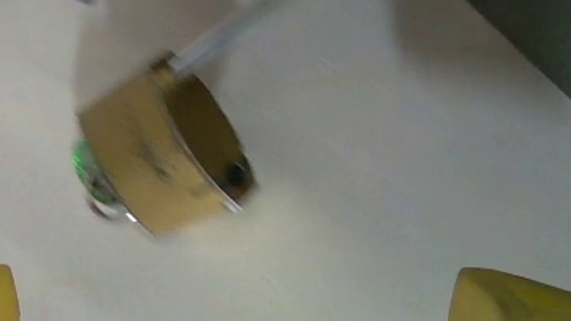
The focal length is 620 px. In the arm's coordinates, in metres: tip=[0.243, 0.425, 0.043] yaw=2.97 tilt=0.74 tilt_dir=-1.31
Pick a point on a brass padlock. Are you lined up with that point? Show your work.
Brass padlock: pixel (166, 163)
Spot straight below the gripper: (287, 276)
Gap right in the image ≈ -0.016 m
Gap up in the image ≈ 0.021 m
Image right, in the arm's axes = (cos(yaw), sin(yaw)) = (cos(2.97), sin(2.97)) = (-0.985, 0.171)
Image up, in the arm's axes = (-sin(yaw), cos(yaw)) = (-0.171, -0.985)
Move = gap right · image right + gap up · image up = -0.016 · (-0.985, 0.171) + 0.021 · (-0.171, -0.985) = (0.012, -0.023) m
New position = tip + move = (0.243, 0.425) + (0.012, -0.023) = (0.255, 0.402) m
Length of the move = √(0.012² + (-0.023)²) = 0.026 m
Lined up (within 0.02 m)? 0.026 ≥ 0.02, so no
